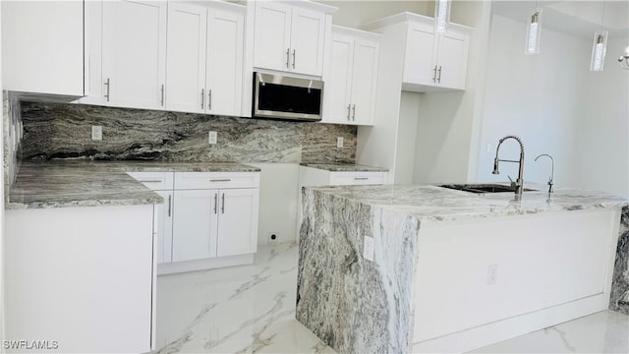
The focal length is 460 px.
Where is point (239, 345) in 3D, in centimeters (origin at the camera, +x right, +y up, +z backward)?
(-42, -93, -253)

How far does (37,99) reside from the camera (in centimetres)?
313

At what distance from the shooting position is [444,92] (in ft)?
16.7

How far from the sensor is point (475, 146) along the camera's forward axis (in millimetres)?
4812

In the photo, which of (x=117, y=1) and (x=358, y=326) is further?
(x=117, y=1)

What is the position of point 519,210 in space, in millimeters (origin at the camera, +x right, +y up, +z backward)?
(1077, -178, -2396)

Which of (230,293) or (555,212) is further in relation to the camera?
(230,293)

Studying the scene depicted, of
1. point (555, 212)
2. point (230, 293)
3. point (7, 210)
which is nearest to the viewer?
point (7, 210)

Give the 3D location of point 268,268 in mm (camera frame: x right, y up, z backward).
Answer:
(-394, -793, -3936)

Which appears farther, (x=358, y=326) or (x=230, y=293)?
(x=230, y=293)

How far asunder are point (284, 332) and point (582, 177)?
5.84 m

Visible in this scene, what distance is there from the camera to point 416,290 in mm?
2236

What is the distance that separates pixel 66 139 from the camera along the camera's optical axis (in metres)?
3.70

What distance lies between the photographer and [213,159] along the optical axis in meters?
4.36

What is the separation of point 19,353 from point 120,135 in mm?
2311

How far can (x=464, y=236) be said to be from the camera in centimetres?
242

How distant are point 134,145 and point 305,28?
1.86 metres

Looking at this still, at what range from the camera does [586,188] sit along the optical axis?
6.66m

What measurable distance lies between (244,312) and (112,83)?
201cm

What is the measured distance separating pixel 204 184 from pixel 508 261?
7.58ft

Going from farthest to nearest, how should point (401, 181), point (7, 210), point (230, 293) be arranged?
1. point (401, 181)
2. point (230, 293)
3. point (7, 210)

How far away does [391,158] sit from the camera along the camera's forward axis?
15.4 ft

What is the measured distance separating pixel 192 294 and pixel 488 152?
3.95 meters
